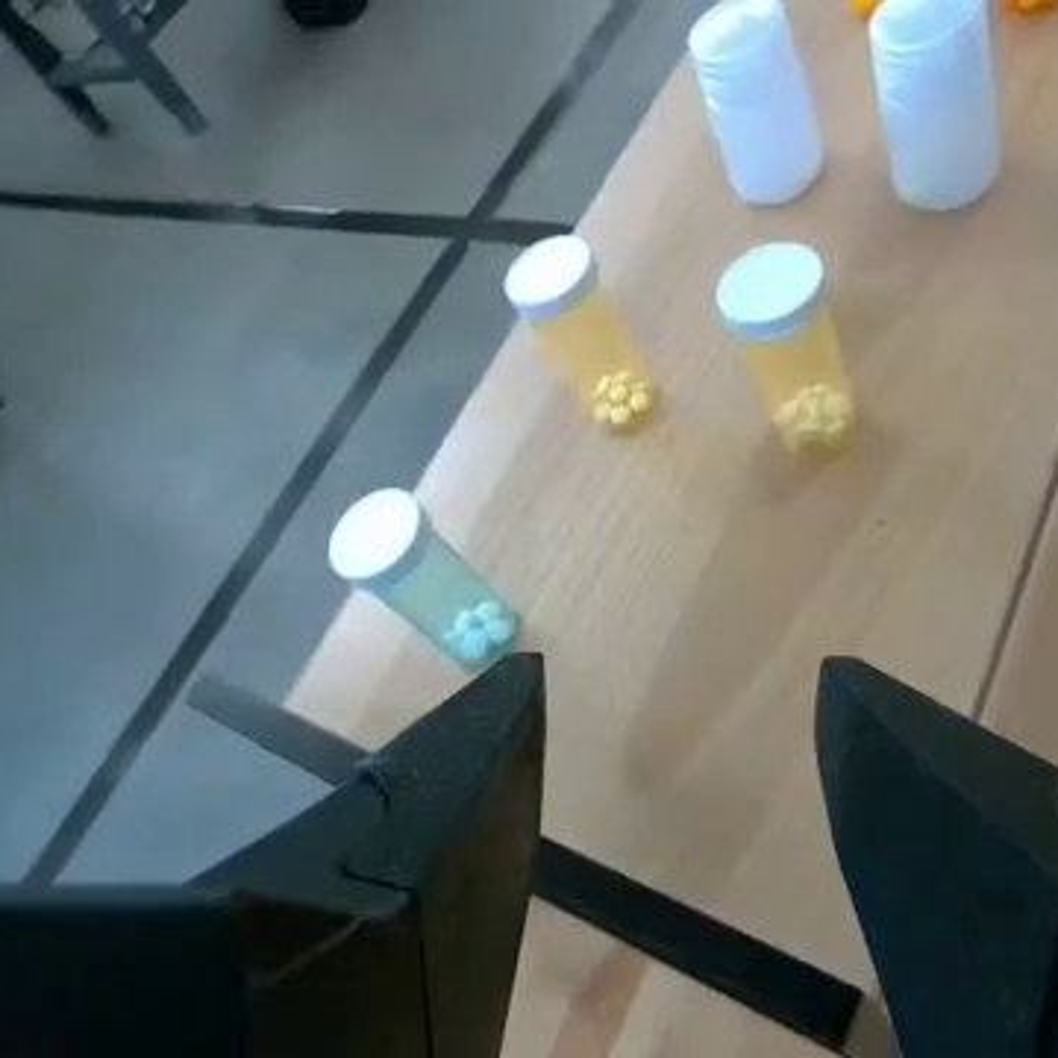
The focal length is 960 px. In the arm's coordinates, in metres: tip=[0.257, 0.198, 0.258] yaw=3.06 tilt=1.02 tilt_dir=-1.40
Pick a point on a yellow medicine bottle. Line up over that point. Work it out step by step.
Yellow medicine bottle: pixel (556, 295)
Going straight down, the gripper lands at: (963, 1036)
Offset right in the image ≈ -0.051 m
Offset up in the image ≈ 0.157 m
Image right, in the arm's axes = (cos(yaw), sin(yaw)) = (cos(3.06), sin(3.06)) = (-0.997, 0.082)
Image up, in the arm's axes = (-sin(yaw), cos(yaw)) = (-0.082, -0.997)
Move = offset right · image right + offset up · image up = -0.051 · (-0.997, 0.082) + 0.157 · (-0.082, -0.997) = (0.038, -0.161) m
New position = tip + move = (0.257, 0.198) + (0.038, -0.161) = (0.295, 0.037) m
Distance to move = √(0.038² + (-0.161)²) = 0.165 m
Lined up to begin with (within 0.02 m)? 0.165 ≥ 0.02, so no
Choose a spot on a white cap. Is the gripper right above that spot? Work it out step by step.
White cap: pixel (771, 283)
Going straight down, the gripper lands at: (963, 1036)
Offset right in the image ≈ 0.006 m (measured in the arm's xy plane; from this camera angle, the point appears left of the landing spot)
Offset up in the image ≈ 0.137 m
Image right, in the arm's axes = (cos(yaw), sin(yaw)) = (cos(3.06), sin(3.06)) = (-0.997, 0.082)
Image up, in the arm's axes = (-sin(yaw), cos(yaw)) = (-0.082, -0.997)
Move = offset right · image right + offset up · image up = 0.006 · (-0.997, 0.082) + 0.137 · (-0.082, -0.997) = (-0.017, -0.136) m
New position = tip + move = (0.257, 0.198) + (-0.017, -0.136) = (0.240, 0.062) m
Distance to move = √((-0.017)² + (-0.136)²) = 0.137 m
Lined up (within 0.02 m)? 0.137 ≥ 0.02, so no
